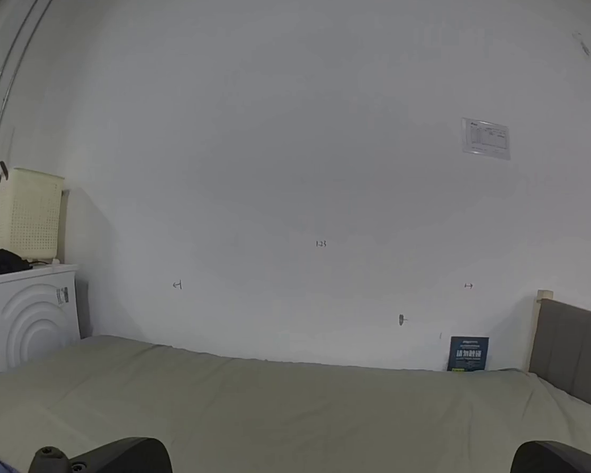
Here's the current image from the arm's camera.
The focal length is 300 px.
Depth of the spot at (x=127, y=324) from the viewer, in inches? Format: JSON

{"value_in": 54.0}

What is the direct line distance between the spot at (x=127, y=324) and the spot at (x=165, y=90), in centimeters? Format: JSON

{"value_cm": 121.2}

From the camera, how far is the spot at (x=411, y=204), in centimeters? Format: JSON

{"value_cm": 114.3}

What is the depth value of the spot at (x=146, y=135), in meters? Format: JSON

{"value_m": 1.413}

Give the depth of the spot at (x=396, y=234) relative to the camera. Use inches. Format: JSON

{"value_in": 45.2}

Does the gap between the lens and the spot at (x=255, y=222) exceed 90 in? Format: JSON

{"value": false}

